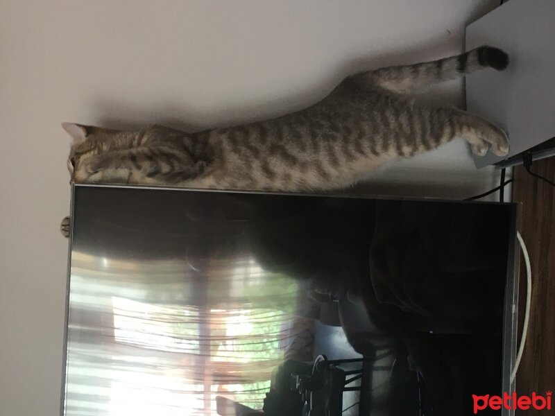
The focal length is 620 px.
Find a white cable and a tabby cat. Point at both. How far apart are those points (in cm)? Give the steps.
White cable: at (527, 306), depth ≈ 87.7 cm
Tabby cat: at (297, 136), depth ≈ 85.6 cm
Gap across the image ≈ 40.1 cm
Depth gap = 87.7 − 85.6 = 2.1 cm
Total distance = √(gap across the image² + depth gap²) = √(40.1² + 2.1²) = 40.2 cm
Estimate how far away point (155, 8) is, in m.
0.877
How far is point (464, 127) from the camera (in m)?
0.862
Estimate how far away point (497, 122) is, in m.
0.866
